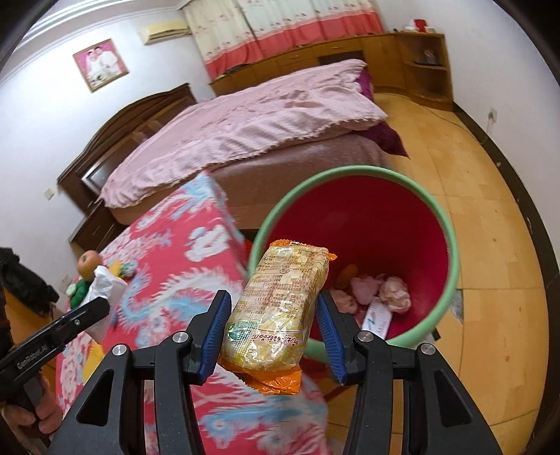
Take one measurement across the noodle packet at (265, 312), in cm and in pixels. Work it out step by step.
Physical span ≈ 4.0 cm
Edges: (235, 304), (311, 325)
Span in pixels = √((311 − 235)² + (325 − 304)²) = 79 px
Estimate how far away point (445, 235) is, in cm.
18.7
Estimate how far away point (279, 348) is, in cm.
8.5
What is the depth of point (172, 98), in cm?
210.7
